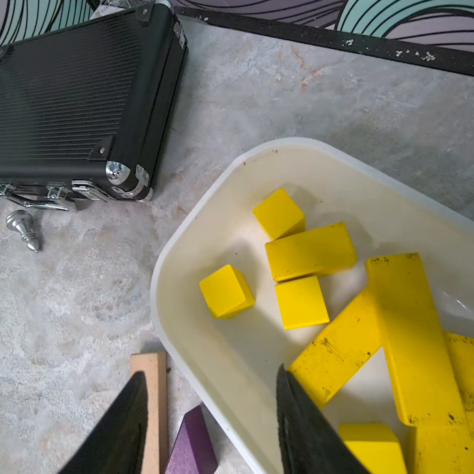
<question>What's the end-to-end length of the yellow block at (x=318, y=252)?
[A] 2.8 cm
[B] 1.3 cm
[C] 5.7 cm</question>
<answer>[C] 5.7 cm</answer>
